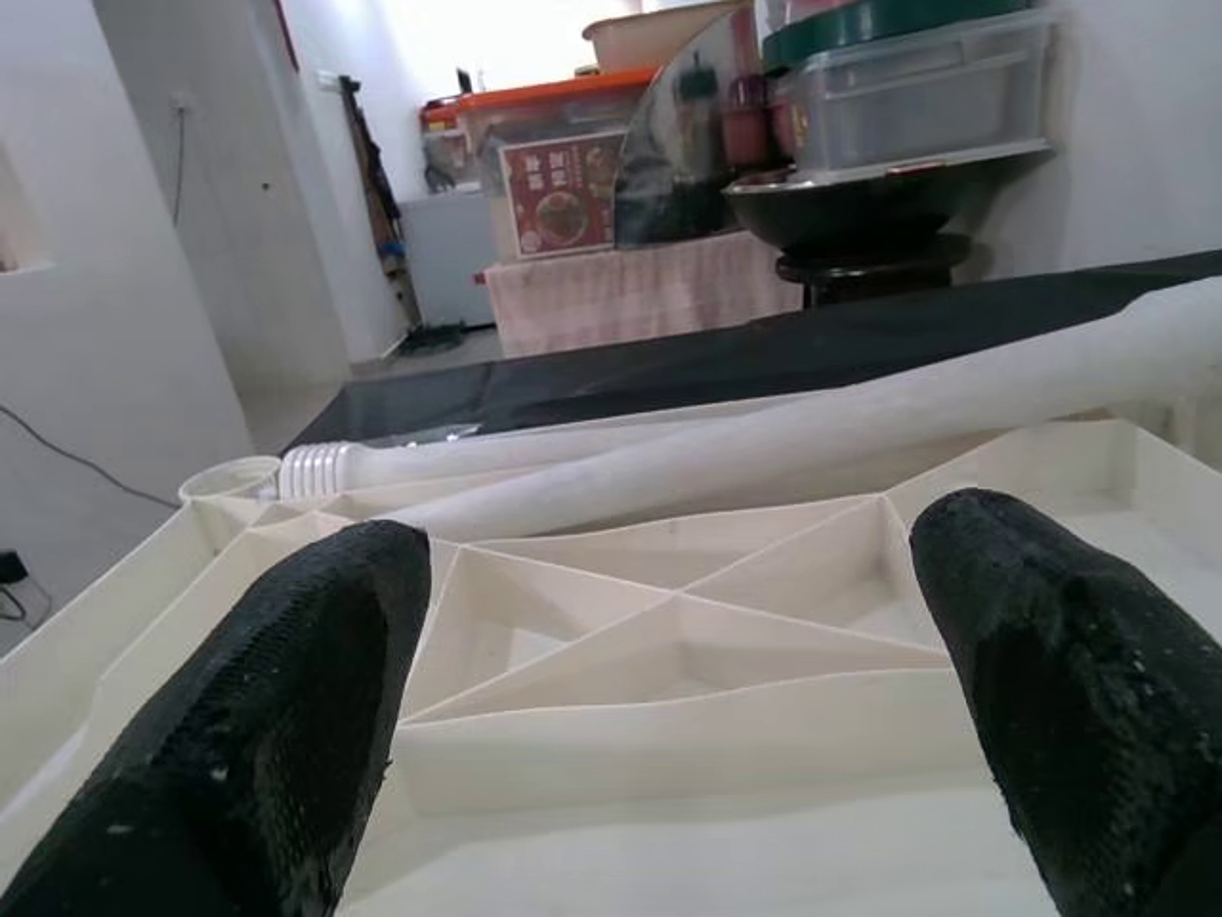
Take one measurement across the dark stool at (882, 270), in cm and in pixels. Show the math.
Actual size ≈ 19.2 cm
Edge pixels: (793, 282), (965, 259)
Size in pixels = sqrt((965 - 793)^2 + (282 - 259)^2) = 174 px
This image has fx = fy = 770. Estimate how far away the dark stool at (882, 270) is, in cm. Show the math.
Depth = focal length * actual size / size in pixels = 770 * 19.2 / 174 = 85.0 cm
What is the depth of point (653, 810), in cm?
16.9
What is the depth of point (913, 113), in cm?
81.8
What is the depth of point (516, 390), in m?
0.50
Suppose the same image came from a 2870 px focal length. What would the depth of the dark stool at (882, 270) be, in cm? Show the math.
Depth = focal length * actual size / size in pixels = 2870 * 19.2 / 174 = 316.7 cm
